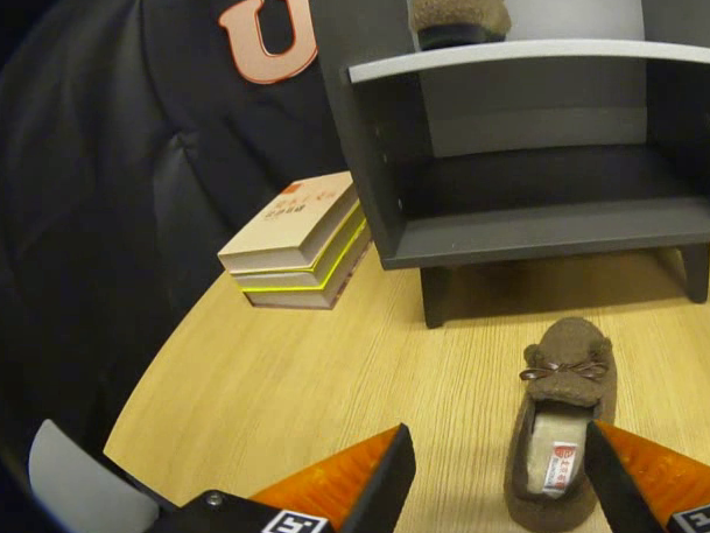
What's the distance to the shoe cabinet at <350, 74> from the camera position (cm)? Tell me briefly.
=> The shoe cabinet at <350, 74> is at a depth of 25 centimetres.
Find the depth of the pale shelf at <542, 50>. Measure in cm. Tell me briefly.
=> The pale shelf at <542, 50> lies at roughly 20 centimetres from the camera.
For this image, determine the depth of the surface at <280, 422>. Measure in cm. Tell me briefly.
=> The surface at <280, 422> lies at roughly 36 centimetres from the camera.
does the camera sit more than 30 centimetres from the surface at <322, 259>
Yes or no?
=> yes
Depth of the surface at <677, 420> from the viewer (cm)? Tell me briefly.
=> The camera is separated from the surface at <677, 420> by 20 centimetres.
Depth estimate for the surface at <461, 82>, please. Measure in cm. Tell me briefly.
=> The surface at <461, 82> sits 47 centimetres from the camera.
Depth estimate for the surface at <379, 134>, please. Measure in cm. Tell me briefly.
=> The estimated depth of the surface at <379, 134> from the camera is 32 centimetres.
